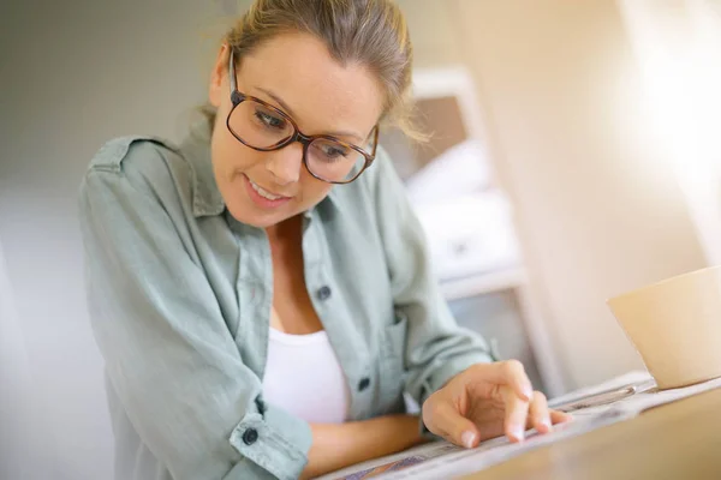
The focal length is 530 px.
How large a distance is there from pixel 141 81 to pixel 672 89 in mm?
974

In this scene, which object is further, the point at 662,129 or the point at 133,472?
the point at 662,129

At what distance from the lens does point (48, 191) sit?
0.66m

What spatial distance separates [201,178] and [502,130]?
736 mm

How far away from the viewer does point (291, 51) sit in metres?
0.53

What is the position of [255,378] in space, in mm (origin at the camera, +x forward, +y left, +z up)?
(530, 105, -138)

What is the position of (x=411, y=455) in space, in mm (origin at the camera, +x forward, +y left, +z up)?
(536, -51, -217)

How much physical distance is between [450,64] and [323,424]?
0.80m

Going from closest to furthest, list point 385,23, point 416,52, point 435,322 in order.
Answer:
1. point 385,23
2. point 435,322
3. point 416,52

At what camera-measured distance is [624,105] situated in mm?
1099

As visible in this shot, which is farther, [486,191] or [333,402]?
[486,191]

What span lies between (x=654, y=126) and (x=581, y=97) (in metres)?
0.16

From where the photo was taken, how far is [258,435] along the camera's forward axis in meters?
0.51

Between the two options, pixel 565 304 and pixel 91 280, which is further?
pixel 565 304

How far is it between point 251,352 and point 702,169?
0.92 m

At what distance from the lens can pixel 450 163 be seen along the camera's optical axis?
3.64ft

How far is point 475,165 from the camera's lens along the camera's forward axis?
1.13 meters

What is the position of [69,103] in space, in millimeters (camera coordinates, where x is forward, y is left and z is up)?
(685, 374, 175)

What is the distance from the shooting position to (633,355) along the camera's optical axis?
1.08 metres

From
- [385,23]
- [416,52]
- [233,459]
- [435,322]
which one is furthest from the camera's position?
[416,52]

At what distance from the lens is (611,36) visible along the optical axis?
1.09 meters

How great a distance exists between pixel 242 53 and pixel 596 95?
84 cm

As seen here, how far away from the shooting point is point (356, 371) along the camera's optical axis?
26.7 inches
